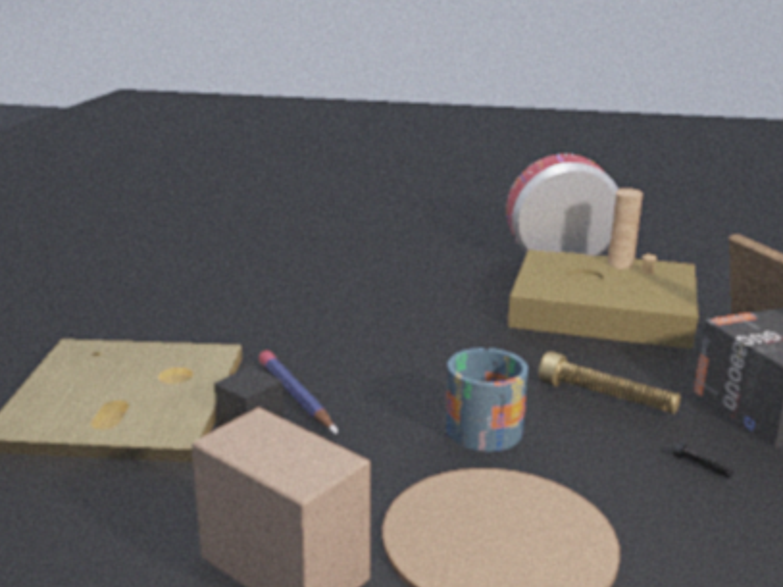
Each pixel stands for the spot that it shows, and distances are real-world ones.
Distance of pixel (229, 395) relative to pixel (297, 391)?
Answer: around 0.051 meters
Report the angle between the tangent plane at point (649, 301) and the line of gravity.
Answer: around 89°
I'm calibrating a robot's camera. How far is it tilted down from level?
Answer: around 23°
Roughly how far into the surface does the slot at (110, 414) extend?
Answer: around 0.008 meters
